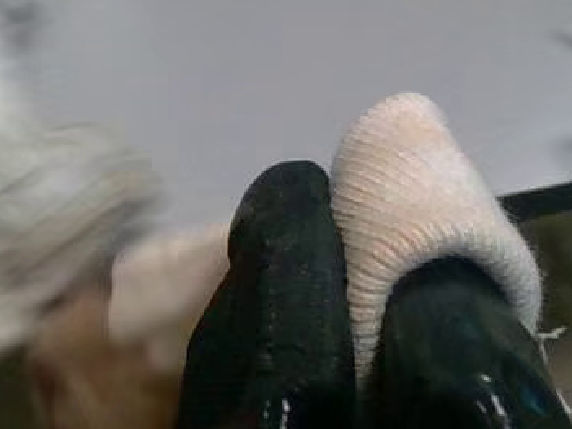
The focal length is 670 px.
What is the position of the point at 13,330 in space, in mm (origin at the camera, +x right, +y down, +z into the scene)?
(-78, 33, 194)

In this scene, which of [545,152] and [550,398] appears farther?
[545,152]

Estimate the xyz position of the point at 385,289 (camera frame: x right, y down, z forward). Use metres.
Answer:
(0.010, 0.008, 0.069)

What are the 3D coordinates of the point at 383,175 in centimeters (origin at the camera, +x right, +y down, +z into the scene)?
(1.1, -0.5, 7.7)

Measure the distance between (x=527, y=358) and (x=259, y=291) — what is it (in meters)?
0.026

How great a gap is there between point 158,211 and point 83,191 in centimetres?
4.1

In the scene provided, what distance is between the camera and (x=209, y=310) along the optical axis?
7.1 centimetres

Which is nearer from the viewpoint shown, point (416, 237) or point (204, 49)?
point (416, 237)

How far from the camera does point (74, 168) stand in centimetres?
20.7

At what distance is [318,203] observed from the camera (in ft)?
0.254

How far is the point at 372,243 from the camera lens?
71 millimetres

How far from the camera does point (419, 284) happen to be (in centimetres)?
6.8

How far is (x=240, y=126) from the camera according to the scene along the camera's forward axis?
0.914ft

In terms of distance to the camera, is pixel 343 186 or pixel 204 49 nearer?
pixel 343 186

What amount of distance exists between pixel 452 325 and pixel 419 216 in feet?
0.041

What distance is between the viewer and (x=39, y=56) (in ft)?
1.058

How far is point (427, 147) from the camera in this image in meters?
0.080

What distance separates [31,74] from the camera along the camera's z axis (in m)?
0.312

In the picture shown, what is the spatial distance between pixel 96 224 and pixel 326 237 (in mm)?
143

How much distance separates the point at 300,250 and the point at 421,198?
0.58 inches
